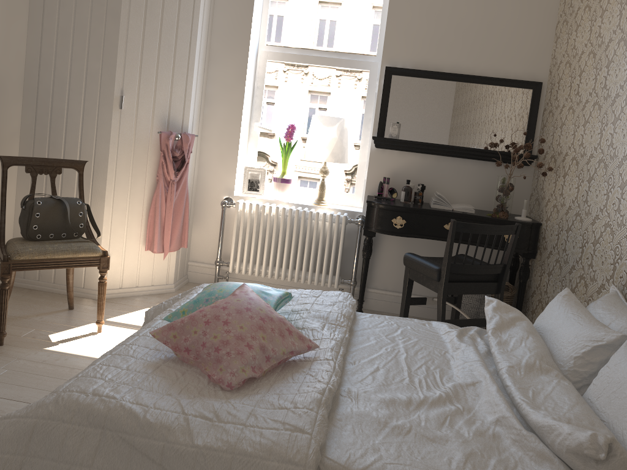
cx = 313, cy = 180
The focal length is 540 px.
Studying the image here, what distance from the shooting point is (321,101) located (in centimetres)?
410

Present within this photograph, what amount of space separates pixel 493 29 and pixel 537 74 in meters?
0.42

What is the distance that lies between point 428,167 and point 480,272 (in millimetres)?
1080

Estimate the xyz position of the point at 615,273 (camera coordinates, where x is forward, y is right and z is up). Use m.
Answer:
(2.31, 1.29, -0.40)

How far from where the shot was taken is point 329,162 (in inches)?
163

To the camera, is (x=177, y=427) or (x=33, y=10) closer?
(x=177, y=427)

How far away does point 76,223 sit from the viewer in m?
2.95

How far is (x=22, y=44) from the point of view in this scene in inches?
132

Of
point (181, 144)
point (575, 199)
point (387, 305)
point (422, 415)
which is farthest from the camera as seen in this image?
point (387, 305)

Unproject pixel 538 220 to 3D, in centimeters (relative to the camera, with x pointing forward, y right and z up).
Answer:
(346, 144, -26)

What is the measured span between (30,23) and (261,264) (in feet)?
7.13

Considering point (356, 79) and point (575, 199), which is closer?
point (575, 199)

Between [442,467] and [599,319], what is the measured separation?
1.05 m

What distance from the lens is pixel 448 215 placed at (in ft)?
11.2

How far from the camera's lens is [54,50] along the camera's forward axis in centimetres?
339

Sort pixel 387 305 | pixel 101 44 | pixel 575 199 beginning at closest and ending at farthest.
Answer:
pixel 575 199, pixel 101 44, pixel 387 305

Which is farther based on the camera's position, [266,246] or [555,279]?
[266,246]

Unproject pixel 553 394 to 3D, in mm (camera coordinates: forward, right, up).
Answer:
(1555, 692, -616)

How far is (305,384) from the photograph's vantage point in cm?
146

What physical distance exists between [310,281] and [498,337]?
6.34 feet

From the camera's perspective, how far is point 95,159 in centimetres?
340

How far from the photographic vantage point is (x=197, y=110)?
12.5ft

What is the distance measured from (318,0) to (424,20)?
2.81 feet
